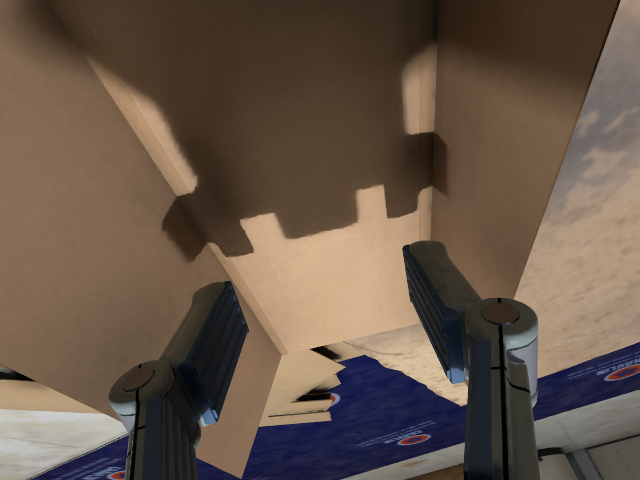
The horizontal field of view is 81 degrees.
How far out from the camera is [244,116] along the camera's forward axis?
4.80 inches

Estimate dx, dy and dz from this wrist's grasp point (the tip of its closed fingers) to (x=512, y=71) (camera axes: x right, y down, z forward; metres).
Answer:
(0.044, -0.061, -0.038)

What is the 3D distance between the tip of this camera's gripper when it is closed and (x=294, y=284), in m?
0.070

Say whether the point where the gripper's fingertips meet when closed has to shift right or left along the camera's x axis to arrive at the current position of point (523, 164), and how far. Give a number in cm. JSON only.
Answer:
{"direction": "right", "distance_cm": 5.2}

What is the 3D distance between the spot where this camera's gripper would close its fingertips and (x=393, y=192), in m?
0.060

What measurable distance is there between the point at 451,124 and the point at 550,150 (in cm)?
4.3

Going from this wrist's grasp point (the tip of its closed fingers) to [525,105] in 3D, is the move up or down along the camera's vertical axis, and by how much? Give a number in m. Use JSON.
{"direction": "up", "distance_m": 0.053}

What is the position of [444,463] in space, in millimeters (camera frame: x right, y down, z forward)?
(479, 860, 1442)

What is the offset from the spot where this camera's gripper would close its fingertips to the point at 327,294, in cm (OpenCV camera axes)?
(0.3, 0.8, 7.9)

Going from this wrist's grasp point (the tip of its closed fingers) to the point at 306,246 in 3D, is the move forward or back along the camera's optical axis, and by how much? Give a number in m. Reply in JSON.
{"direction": "forward", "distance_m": 0.048}

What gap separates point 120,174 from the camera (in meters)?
0.116

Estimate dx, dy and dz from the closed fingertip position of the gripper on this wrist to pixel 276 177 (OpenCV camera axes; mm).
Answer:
(-17, -45, 17)

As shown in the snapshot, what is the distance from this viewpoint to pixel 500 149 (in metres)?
0.103

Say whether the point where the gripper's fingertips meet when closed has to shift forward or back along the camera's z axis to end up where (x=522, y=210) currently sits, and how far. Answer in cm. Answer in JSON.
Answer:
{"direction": "back", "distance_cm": 2.2}

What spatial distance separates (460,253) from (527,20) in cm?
9.3

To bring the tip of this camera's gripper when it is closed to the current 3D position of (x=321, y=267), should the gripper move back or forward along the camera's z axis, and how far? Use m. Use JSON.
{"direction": "forward", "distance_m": 0.061}

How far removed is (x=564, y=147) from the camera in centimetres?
8.1

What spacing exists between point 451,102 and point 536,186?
0.040m

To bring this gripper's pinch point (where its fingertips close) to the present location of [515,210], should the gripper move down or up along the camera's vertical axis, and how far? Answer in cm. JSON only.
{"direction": "up", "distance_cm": 3.0}

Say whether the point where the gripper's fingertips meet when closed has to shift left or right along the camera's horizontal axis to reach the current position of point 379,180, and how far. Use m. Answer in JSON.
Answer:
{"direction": "right", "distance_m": 0.023}
